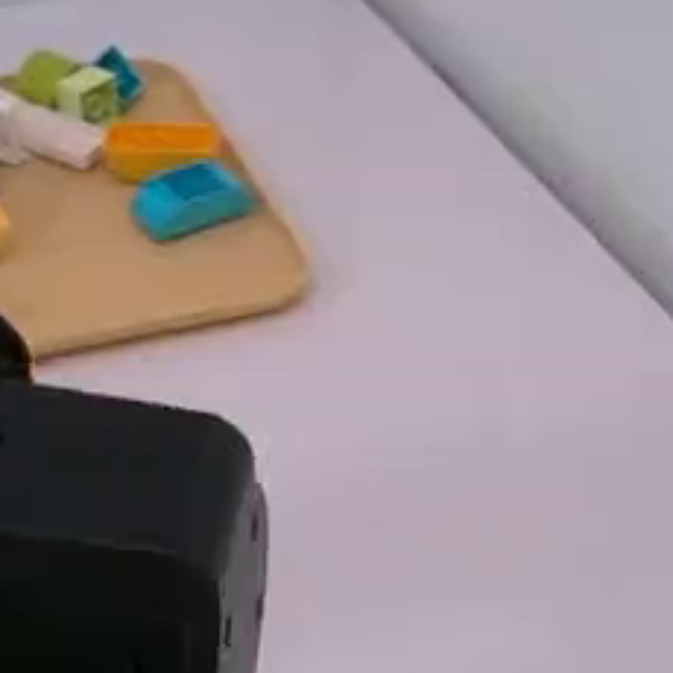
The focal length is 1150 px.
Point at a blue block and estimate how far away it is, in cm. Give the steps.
Pixel: (200, 194)
Endpoints: (135, 217), (241, 182)
Apparent span = sqrt((241 - 135)**2 + (217 - 182)**2) = 112 px
Real span ~ 6.2 cm
Distance from the camera = focal length * real span / apparent span = 1150 * 6.2 / 112 = 63.7 cm
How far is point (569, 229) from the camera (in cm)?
67.8
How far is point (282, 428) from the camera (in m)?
0.545
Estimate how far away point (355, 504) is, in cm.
51.3
